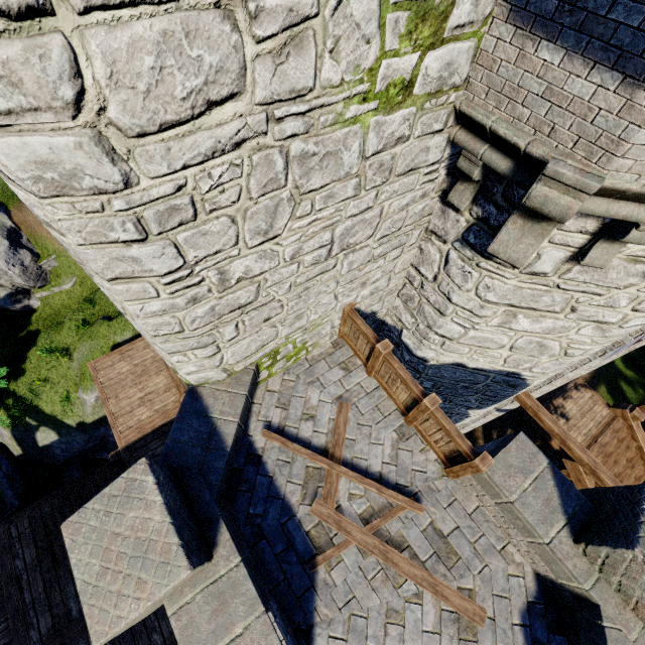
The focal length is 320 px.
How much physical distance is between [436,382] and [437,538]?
4.00m

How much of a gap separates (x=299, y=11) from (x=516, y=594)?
7.53 meters

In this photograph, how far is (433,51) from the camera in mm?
2928

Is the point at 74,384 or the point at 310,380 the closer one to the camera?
the point at 310,380

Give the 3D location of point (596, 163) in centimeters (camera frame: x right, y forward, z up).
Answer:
(250, 294, 145)

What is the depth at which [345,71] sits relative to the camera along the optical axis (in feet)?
8.39

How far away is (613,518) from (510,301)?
3.22m

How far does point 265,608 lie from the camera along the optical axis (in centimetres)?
396

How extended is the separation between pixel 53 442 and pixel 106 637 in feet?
38.0

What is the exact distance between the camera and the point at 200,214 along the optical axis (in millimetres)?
2746

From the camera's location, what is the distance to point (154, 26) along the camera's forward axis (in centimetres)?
173

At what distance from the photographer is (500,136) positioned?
11.1 feet

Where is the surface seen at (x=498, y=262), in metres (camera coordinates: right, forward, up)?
(2.64, 4.85, 0.90)

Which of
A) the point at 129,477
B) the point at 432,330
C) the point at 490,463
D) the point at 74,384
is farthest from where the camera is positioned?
the point at 74,384

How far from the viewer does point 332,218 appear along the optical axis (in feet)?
12.6

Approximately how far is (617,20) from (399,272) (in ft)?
13.9

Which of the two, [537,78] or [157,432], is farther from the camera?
[157,432]

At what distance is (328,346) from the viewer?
22.9 ft

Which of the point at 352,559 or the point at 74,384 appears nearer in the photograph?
the point at 352,559

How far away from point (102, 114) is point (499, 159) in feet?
12.4

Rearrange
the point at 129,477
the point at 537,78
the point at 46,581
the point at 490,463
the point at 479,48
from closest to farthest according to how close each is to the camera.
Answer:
the point at 537,78 < the point at 479,48 < the point at 129,477 < the point at 490,463 < the point at 46,581

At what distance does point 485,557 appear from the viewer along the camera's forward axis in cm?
520

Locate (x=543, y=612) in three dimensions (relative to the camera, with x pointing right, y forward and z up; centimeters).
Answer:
(336, 489, -440)
